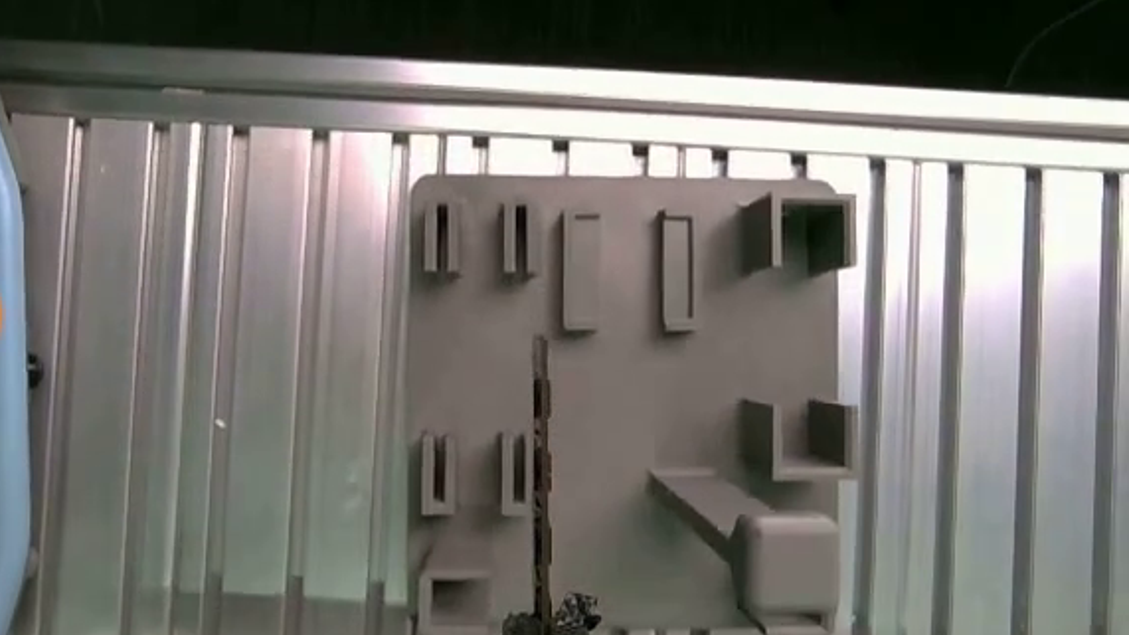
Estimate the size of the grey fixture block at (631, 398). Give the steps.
Physical size ≈ 21.6 cm
Endpoints: (629, 628), (633, 179)
Apparent size = sqrt((633 - 629)^2 + (628 - 179)^2) = 449 px
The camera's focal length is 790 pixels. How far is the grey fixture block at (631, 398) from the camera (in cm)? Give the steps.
Depth = focal length * physical size / apparent size = 790 * 21.6 / 449 = 38.0 cm
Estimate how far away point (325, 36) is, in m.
1.163
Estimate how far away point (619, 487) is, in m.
0.375
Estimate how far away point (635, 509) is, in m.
0.375
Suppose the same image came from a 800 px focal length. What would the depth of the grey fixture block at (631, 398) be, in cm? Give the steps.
Depth = focal length * physical size / apparent size = 800 * 21.6 / 449 = 38.5 cm
